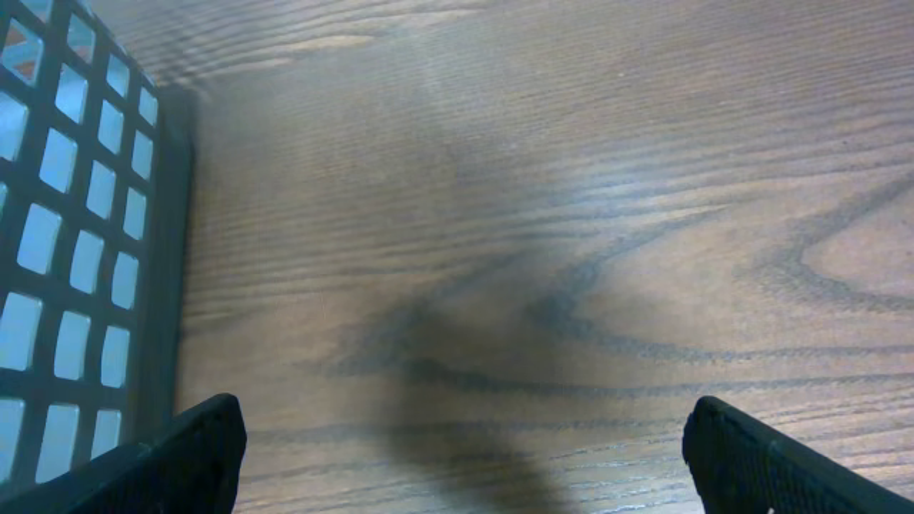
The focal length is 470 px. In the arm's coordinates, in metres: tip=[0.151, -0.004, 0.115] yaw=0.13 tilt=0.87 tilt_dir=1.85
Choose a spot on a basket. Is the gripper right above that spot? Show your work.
Basket: at (79, 257)
Going straight down, the gripper lands at: (503, 440)
Offset right in the picture ≈ -0.166 m
Offset up in the picture ≈ 0.065 m
Picture right, in the arm's axes = (cos(yaw), sin(yaw)) = (cos(0.13), sin(0.13)) = (0.992, 0.130)
Picture up, in the arm's axes = (-sin(yaw), cos(yaw)) = (-0.130, 0.992)
Move = offset right × picture right + offset up × picture up = -0.166 × (0.992, 0.130) + 0.065 × (-0.130, 0.992) = (-0.173, 0.043) m
New position = tip + move = (0.151, -0.004) + (-0.173, 0.043) = (-0.022, 0.039) m
Length of the move = √((-0.173)² + 0.043²) = 0.178 m
Lined up (within 0.02 m)? 0.178 ≥ 0.02, so no
